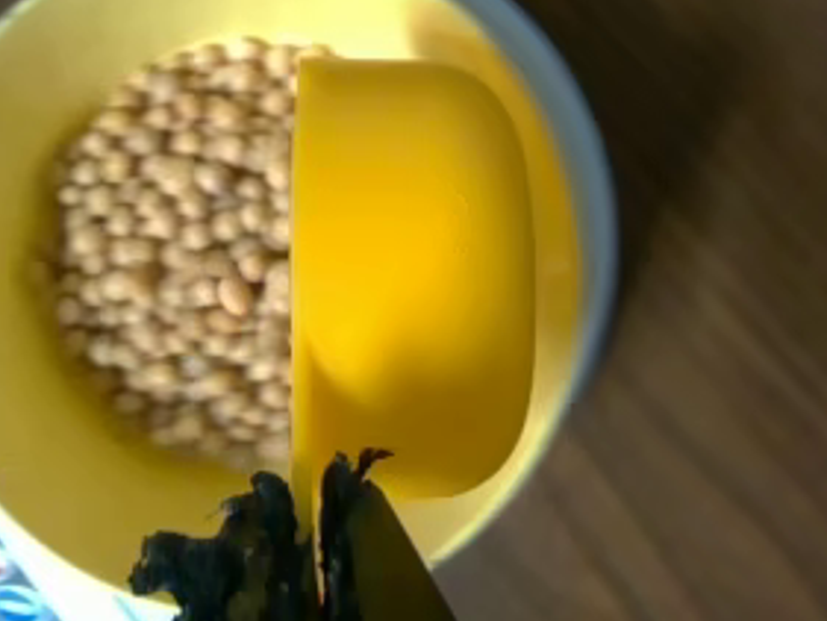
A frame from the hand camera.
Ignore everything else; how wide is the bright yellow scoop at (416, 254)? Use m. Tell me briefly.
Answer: Side to side, the width of the bright yellow scoop at (416, 254) is about 0.029 m.
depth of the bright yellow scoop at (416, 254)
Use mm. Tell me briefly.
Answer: The distance between the lens and the bright yellow scoop at (416, 254) is 110 mm.
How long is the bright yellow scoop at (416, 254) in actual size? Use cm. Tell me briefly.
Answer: The real-world length of the bright yellow scoop at (416, 254) comes to approximately 5.4 cm.
